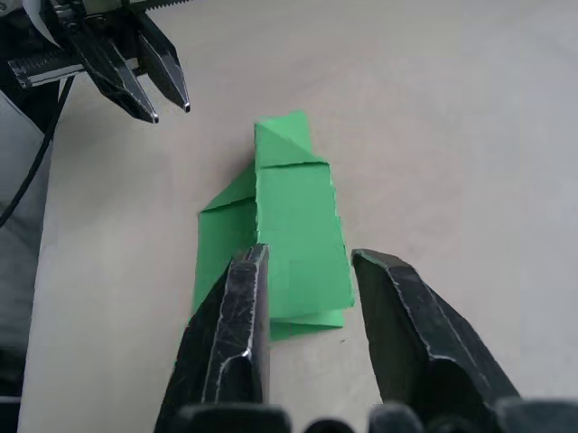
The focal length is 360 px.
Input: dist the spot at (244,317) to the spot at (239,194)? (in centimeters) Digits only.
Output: 17.7
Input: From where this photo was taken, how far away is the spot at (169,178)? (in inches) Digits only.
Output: 10.4
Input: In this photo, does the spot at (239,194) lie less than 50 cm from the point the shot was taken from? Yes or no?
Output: yes
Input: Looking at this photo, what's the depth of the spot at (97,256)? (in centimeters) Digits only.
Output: 23.5
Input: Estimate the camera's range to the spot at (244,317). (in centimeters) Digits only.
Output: 6.5
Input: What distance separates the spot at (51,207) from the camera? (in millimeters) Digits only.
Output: 276
